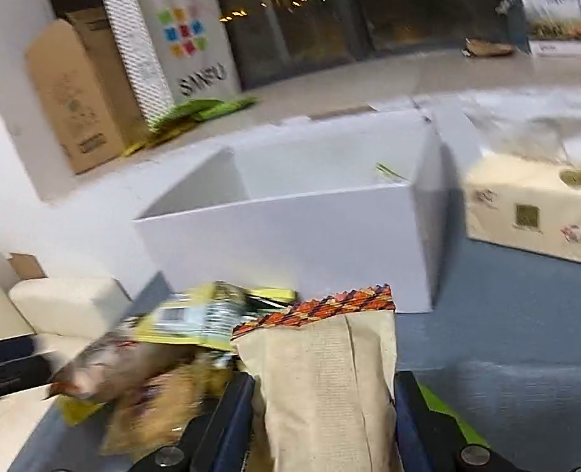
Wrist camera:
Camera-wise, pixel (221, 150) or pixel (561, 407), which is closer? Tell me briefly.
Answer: I'd say pixel (561, 407).
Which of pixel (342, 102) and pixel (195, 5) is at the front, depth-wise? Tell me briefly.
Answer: Closer: pixel (342, 102)
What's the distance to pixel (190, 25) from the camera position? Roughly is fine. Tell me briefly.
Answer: Roughly 0.90 metres.
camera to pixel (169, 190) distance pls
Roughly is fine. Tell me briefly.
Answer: Around 0.44 metres.
